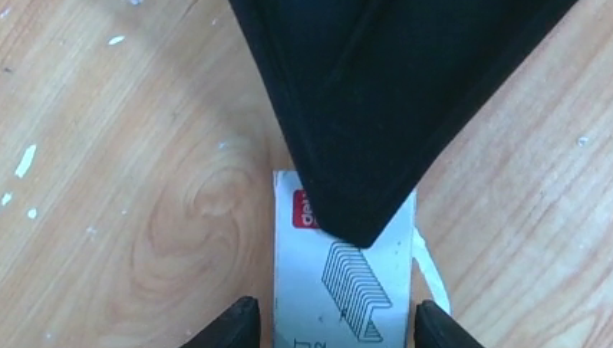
Tell me how far into the scene the spot at 427,75 sits, measured from the camera.
Around 10.2 cm
Could you estimate how far the spot at 442,164 is from the camera?
Around 15.5 cm
Q: distance between the spot at 236,84 and the spot at 422,72?
Around 6.8 cm
Tell which is farther away: the spot at 422,72 or the spot at 470,154.
The spot at 470,154
Is the separation between the spot at 236,84 and the camera under 6.8 cm?
No
How much distance lies between the spot at 470,154 and the spot at 440,213, point to point?
Around 1.7 cm
Depth of the spot at 29,292 from the viewer?
Around 15.9 cm
i need the depth for the spot at 440,213
Around 15.3 cm
